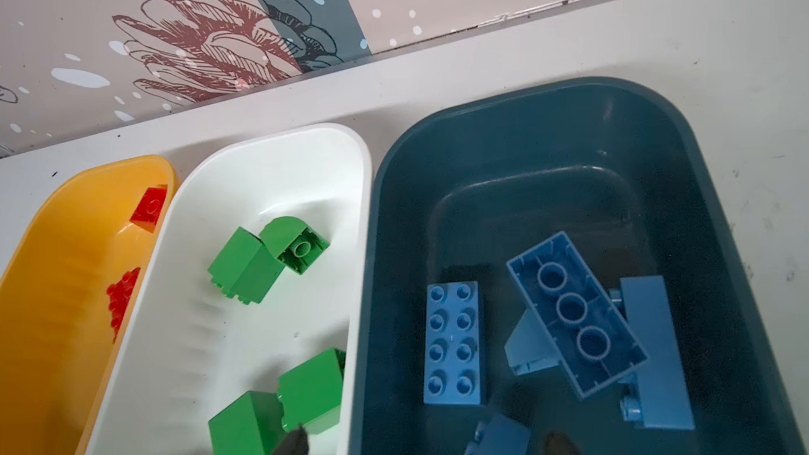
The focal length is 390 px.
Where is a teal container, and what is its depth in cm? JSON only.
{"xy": [575, 156], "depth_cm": 25.0}
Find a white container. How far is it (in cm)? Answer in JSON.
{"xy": [205, 349], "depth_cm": 28.6}
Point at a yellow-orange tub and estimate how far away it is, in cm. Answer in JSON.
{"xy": [9, 428], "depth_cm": 30.2}
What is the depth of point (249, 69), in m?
0.449
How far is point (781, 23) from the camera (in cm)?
26.0
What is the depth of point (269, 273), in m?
0.296
